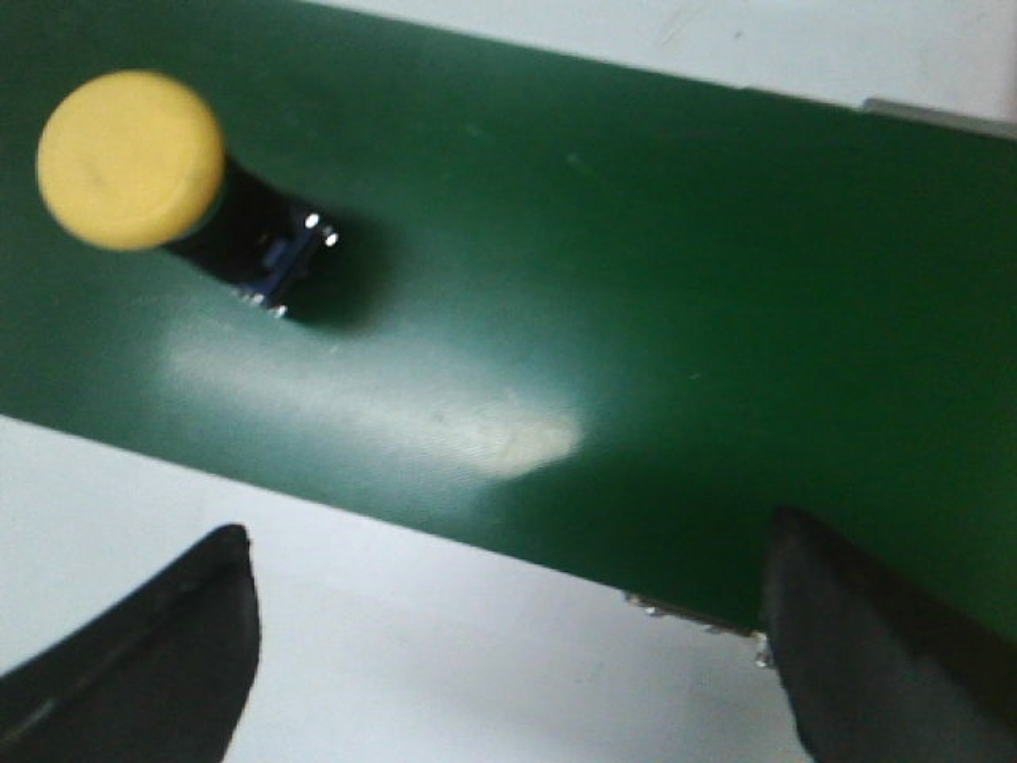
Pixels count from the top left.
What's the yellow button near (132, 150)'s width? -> 34 millimetres
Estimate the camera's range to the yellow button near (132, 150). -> 146 millimetres
